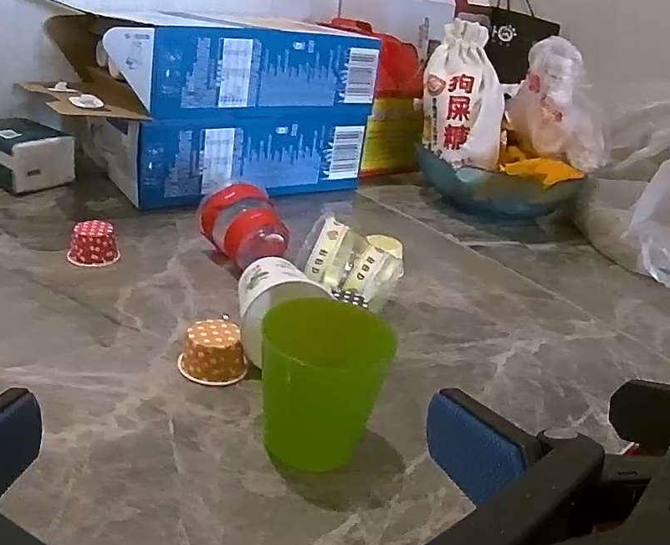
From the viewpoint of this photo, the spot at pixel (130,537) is 281 millimeters away.
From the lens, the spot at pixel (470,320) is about 546 millimeters away.
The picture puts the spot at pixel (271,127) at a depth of 716 millimeters.
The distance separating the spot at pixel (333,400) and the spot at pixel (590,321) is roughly 356 millimeters.
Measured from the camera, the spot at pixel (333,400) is 322 millimeters away.
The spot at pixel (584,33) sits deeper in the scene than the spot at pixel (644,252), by 402 millimeters.
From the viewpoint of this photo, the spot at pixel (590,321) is 573 millimeters away.
